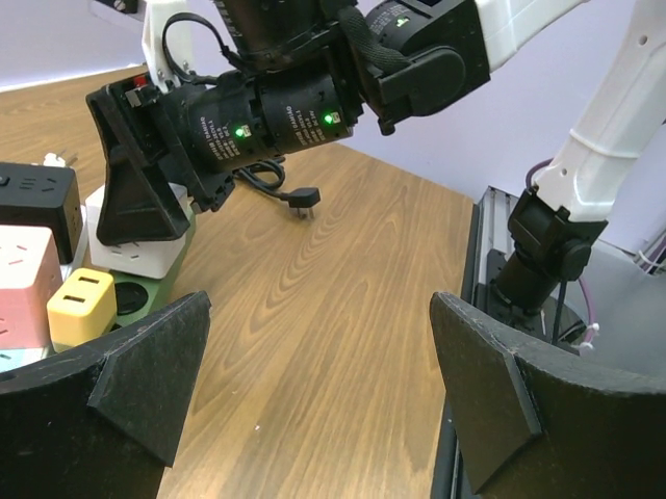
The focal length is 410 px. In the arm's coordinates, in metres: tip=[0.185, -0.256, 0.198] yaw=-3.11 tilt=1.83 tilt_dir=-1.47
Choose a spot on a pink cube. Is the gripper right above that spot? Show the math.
Pink cube: at (31, 278)
Going straight down, the gripper lands: below the picture
Gap right in the picture ≈ -0.162 m
Gap up in the picture ≈ 0.080 m
Picture right, in the arm's axes = (cos(yaw), sin(yaw)) = (cos(-3.11), sin(-3.11)) = (-1.000, -0.032)
Picture up, in the arm's axes = (-sin(yaw), cos(yaw)) = (0.032, -1.000)
Move = gap right * picture right + gap up * picture up = -0.162 * (-1.000, -0.032) + 0.080 * (0.032, -1.000) = (0.165, -0.075) m
Goal = tip + move = (0.185, -0.256) + (0.165, -0.075) = (0.350, -0.331) m
Length of the move = sqrt(0.165^2 + (-0.075)^2) = 0.181 m
Lined up (within 0.02 m)? 0.181 >= 0.02, so no
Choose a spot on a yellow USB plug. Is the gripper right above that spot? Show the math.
Yellow USB plug: at (81, 309)
Going straight down, the gripper lands: below the picture
Gap right in the picture ≈ -0.129 m
Gap up in the picture ≈ 0.071 m
Picture right, in the arm's axes = (cos(yaw), sin(yaw)) = (cos(-3.11), sin(-3.11)) = (-1.000, -0.032)
Picture up, in the arm's axes = (-sin(yaw), cos(yaw)) = (0.032, -1.000)
Move = gap right * picture right + gap up * picture up = -0.129 * (-1.000, -0.032) + 0.071 * (0.032, -1.000) = (0.131, -0.067) m
Goal = tip + move = (0.185, -0.256) + (0.131, -0.067) = (0.316, -0.323) m
Length of the move = sqrt(0.131^2 + (-0.067)^2) = 0.147 m
Lined up (within 0.02 m)? 0.147 >= 0.02, so no
